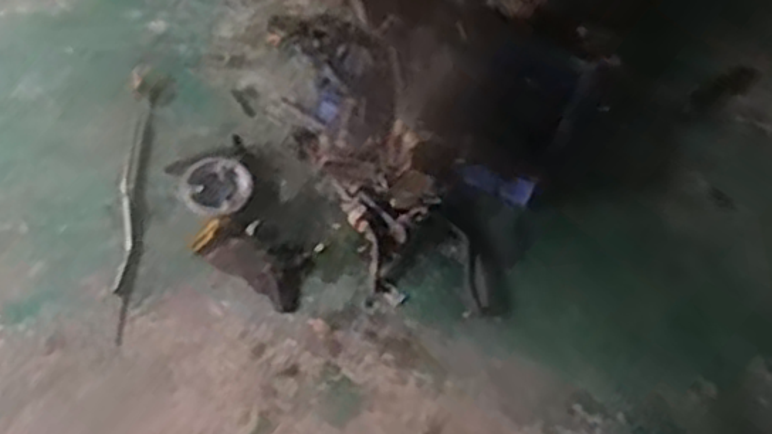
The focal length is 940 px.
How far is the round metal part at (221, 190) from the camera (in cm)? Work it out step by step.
Edge pixels: (178, 186), (253, 186)
True size ≈ 13.1 cm
Apparent size = 253 − 178 = 75 px
Depth = focal length × true size ÷ apparent size = 940 × 13.1 ÷ 75 = 164.2 cm
